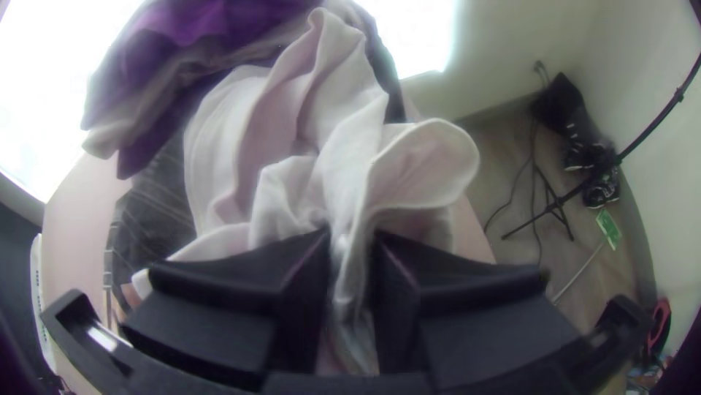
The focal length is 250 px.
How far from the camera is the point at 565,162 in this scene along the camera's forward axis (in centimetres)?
106.3

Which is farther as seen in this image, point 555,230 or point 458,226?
point 555,230

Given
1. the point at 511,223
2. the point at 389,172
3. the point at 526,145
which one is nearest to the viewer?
the point at 389,172

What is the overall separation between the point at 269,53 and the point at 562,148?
1.653m

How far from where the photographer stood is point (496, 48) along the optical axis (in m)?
0.805

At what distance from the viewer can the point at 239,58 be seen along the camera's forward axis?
154 mm

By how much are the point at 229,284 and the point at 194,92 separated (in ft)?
0.591

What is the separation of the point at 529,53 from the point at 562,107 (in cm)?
47.8

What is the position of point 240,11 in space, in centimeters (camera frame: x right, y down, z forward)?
(-7.1, -9.9, 12.6)

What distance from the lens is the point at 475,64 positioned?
87.8cm

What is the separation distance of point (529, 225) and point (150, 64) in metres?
1.414

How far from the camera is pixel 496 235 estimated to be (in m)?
1.033

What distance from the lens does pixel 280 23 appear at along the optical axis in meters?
0.146

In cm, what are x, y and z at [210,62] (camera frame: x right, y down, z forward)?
(-10.1, -7.5, 14.8)

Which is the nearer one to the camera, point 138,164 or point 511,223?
point 138,164

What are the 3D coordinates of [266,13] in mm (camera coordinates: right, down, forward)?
(-55, -100, 135)

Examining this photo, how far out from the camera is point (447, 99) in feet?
3.479

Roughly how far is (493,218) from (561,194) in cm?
48.5

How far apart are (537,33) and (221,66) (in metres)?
1.154

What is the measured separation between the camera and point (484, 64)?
2.894 ft

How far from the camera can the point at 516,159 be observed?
1156mm

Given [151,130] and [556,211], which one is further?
[556,211]

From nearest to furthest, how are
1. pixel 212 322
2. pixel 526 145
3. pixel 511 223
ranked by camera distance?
pixel 212 322
pixel 511 223
pixel 526 145
